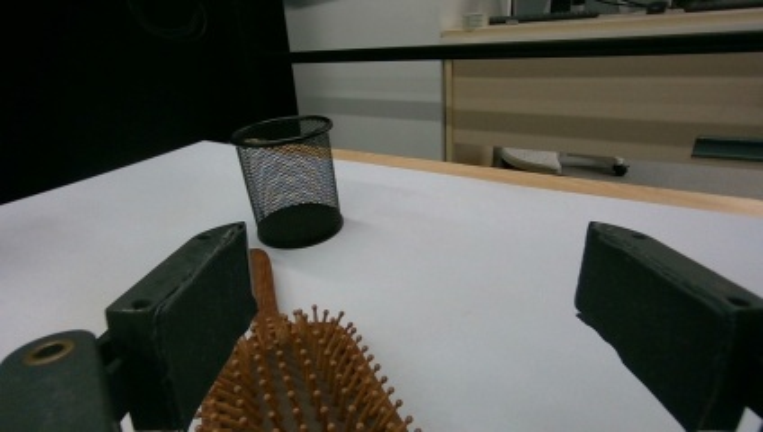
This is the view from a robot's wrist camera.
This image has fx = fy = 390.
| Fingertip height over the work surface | 4.6 in |
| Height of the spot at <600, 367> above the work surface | 0.0 in |
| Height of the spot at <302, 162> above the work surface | 2.9 in |
